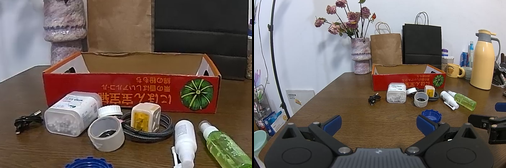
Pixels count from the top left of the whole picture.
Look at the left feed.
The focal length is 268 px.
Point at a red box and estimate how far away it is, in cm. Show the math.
Pixel: (131, 94)
Endpoints: (42, 77), (220, 84)
Apparent size = √((220 - 42)² + (84 - 77)²) = 178 px
Real size ≈ 33.8 cm
Depth = focal length × real size / apparent size = 268 × 33.8 / 178 = 50.9 cm
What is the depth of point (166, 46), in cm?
72.1
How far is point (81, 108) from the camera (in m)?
0.410
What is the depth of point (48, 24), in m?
0.764
